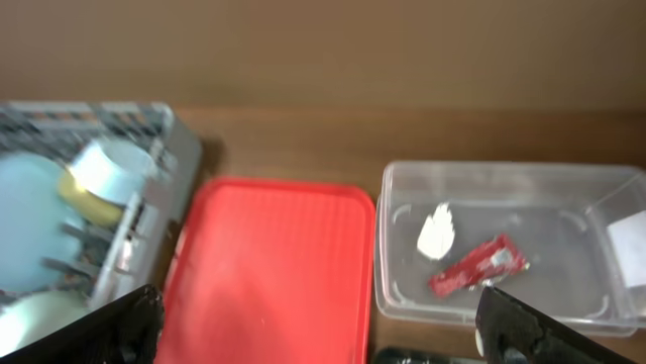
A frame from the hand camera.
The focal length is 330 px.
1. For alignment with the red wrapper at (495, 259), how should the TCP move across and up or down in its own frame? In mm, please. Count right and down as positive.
[+237, +210]
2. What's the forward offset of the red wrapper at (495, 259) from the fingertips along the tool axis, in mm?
289
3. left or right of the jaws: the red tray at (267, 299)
left
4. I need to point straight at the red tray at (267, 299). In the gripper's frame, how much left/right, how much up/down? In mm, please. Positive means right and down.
[-77, +280]
